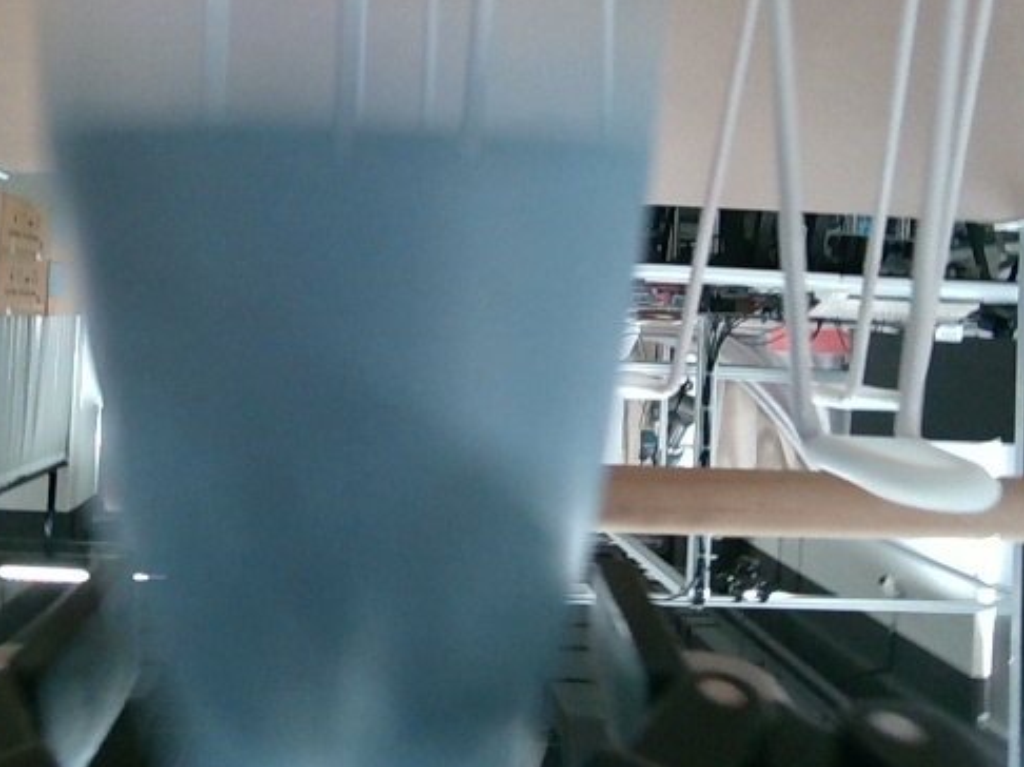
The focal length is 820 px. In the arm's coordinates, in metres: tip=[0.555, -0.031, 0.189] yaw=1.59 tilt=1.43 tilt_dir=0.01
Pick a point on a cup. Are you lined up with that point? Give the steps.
Cup: at (348, 445)
Spot straight below the gripper: above the picture
Error right in the picture ≈ -0.001 m
Error up in the picture ≈ 0.058 m (measured parallel to the ground, though from here the point appears below the landing spot)
Picture right, in the arm's axes = (cos(yaw), sin(yaw)) = (cos(1.59), sin(1.59)) = (-0.019, 1.000)
Picture up, in the arm's axes = (-sin(yaw), cos(yaw)) = (-1.000, -0.019)
Move = error right × picture right + error up × picture up = -0.001 × (-0.019, 1.000) + 0.058 × (-1.000, -0.019) = (-0.058, -0.002) m
Target = tip + move = (0.555, -0.031) + (-0.058, -0.002) = (0.497, -0.033) m
Distance to move = √((-0.058)² + (-0.002)²) = 0.058 m
Lined up (within 0.02 m)? 0.058 ≥ 0.02, so no
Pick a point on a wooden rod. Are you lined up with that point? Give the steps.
Wooden rod: at (789, 502)
Spot straight below the gripper: above the picture
Error right in the picture ≈ 0.083 m
Error up in the picture ≈ 0.005 m (measured parallel to the ground, though from here the point appears below the landing spot)
Picture right, in the arm's axes = (cos(yaw), sin(yaw)) = (cos(1.59), sin(1.59)) = (-0.019, 1.000)
Picture up, in the arm's axes = (-sin(yaw), cos(yaw)) = (-1.000, -0.019)
Move = error right × picture right + error up × picture up = 0.083 × (-0.019, 1.000) + 0.005 × (-1.000, -0.019) = (-0.007, 0.083) m
Target = tip + move = (0.555, -0.031) + (-0.007, 0.083) = (0.548, 0.052) m
Distance to move = √((-0.007)² + 0.083²) = 0.083 m
Lined up (within 0.02 m)? 0.083 ≥ 0.02, so no
